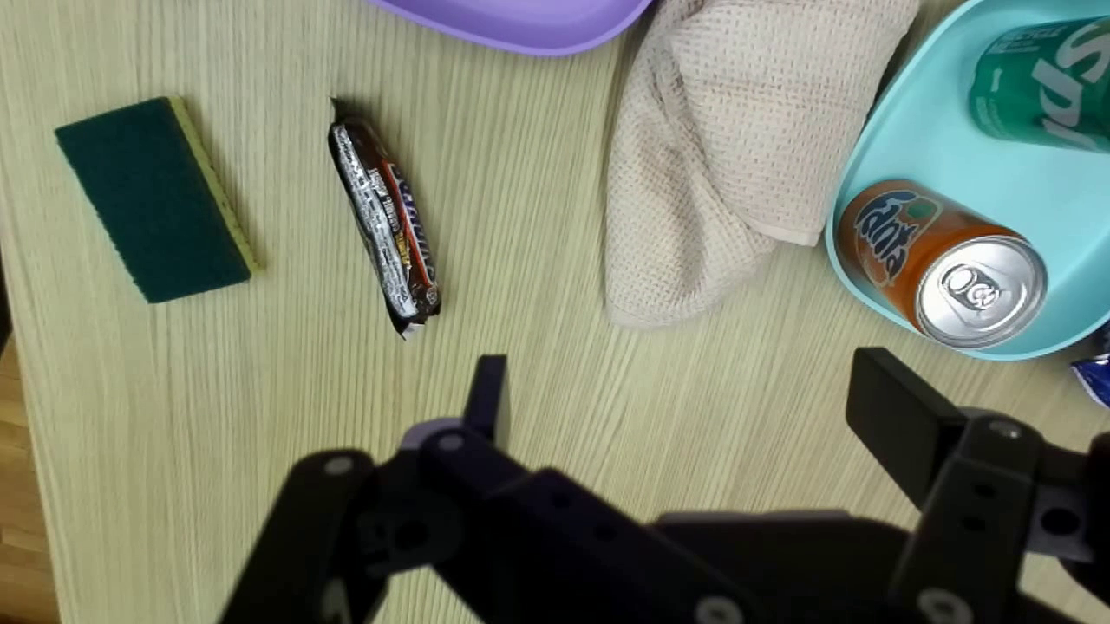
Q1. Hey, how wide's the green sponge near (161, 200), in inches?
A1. 2.8

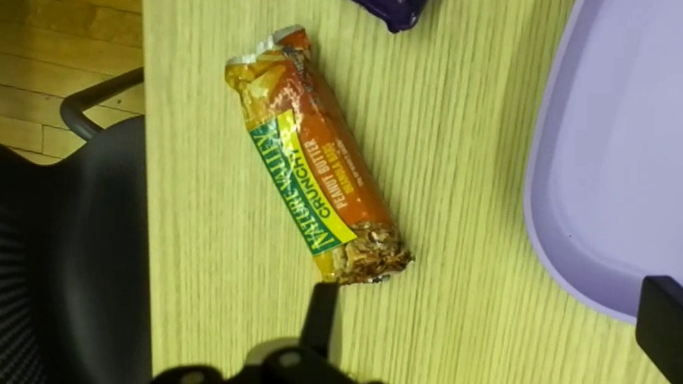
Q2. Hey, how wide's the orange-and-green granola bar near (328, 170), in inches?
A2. 1.7

